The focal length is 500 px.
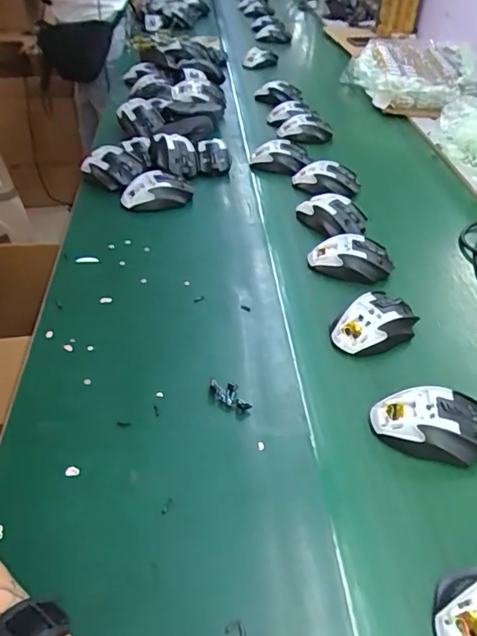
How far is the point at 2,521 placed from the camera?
416 mm

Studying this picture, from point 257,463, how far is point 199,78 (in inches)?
37.18

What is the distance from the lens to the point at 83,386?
1.740 feet

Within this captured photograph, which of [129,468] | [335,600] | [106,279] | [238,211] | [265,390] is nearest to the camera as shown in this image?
[335,600]

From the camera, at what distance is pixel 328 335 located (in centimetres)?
60.7

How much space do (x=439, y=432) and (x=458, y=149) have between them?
0.749 meters

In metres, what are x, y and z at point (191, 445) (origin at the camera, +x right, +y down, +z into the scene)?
(-0.045, 0.124, 0.485)

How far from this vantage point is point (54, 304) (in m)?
0.629

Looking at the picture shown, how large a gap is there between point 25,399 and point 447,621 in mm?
425

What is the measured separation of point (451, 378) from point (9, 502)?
1.508 ft

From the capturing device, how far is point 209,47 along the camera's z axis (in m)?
1.342

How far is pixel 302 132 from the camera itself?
1.027m

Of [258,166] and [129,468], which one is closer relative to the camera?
[129,468]

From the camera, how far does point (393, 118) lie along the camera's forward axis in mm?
1189

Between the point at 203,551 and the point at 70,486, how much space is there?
0.434ft

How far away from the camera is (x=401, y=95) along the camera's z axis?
1131 millimetres

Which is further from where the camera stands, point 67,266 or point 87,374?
point 67,266

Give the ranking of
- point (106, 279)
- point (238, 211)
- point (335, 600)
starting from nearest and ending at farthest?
point (335, 600)
point (106, 279)
point (238, 211)

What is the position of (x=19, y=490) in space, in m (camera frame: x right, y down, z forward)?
(-0.192, 0.151, 0.438)

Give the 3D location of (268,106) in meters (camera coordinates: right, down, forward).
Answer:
(0.071, -0.505, 1.193)

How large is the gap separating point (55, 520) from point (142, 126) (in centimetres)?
80.0

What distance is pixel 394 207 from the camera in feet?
4.484

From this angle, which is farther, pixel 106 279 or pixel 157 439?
pixel 106 279
